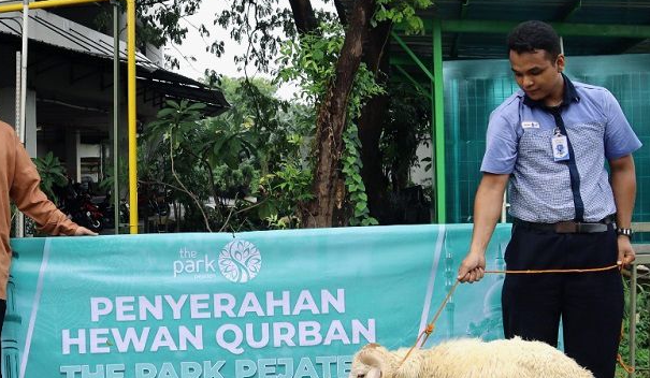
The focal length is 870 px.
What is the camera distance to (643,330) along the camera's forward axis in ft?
20.8

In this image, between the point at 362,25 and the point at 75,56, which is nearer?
the point at 362,25

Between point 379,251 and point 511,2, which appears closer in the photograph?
point 379,251

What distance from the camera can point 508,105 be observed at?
3979 millimetres

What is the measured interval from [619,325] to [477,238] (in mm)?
728

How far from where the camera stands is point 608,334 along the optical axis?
3.89 metres

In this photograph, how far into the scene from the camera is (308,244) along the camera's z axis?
14.0ft

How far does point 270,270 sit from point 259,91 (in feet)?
19.2

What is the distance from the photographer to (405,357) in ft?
12.3

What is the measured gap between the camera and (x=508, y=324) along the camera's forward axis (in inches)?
159

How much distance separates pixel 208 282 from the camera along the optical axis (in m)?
4.22

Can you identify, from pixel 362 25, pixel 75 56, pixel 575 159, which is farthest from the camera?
pixel 75 56

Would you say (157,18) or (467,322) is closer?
(467,322)

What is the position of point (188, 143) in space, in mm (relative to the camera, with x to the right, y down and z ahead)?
(-1481, -494, 9317)

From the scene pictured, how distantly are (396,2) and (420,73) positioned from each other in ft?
10.3

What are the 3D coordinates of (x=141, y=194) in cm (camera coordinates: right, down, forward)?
(-233, 7, 1086)

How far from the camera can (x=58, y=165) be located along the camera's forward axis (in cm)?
1297

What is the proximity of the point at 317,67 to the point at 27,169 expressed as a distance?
15.7ft

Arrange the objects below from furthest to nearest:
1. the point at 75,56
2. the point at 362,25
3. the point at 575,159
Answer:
the point at 75,56, the point at 362,25, the point at 575,159

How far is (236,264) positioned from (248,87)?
18.7 ft

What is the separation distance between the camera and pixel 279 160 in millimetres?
9277

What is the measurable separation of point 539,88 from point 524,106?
0.15 meters

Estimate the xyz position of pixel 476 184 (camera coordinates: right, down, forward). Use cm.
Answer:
(158, -5, 924)
